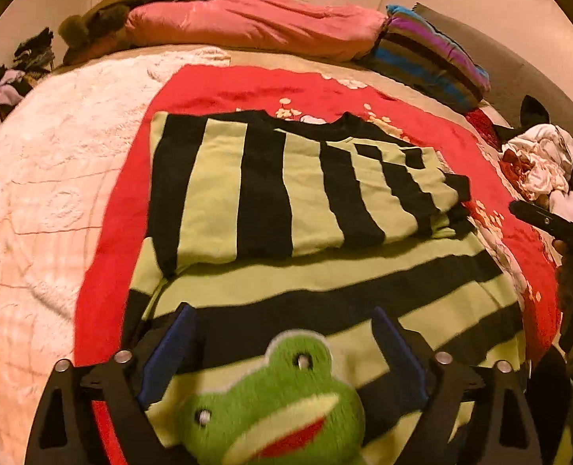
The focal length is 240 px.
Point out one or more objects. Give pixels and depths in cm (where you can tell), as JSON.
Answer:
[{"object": "red flowered blanket", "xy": [246, 89], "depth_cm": 33.4}, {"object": "pink duvet", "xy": [254, 26]}, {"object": "striped pillow", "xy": [432, 57]}, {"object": "cream textured blanket", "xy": [49, 188]}]

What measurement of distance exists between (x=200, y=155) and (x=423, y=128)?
1.566 ft

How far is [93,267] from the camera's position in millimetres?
145

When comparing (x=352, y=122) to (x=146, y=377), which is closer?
(x=146, y=377)

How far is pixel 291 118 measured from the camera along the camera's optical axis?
33.0cm

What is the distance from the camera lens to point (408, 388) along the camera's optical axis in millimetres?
66

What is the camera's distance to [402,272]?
0.204 m

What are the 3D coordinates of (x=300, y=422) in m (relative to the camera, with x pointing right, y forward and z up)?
(0.008, 0.102, -0.103)

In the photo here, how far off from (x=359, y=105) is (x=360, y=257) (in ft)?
1.145

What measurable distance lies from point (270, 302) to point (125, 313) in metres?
0.098

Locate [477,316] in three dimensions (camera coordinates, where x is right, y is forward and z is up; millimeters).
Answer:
(192, 175, -81)

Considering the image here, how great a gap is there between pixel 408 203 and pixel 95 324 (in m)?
0.302

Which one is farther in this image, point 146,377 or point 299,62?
point 299,62

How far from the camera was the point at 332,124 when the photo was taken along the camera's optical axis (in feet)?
1.083

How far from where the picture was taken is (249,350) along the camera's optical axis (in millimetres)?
130

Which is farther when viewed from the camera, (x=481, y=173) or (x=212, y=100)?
(x=481, y=173)

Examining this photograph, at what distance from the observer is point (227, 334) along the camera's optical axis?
0.136 metres

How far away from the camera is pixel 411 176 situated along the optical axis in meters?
0.274
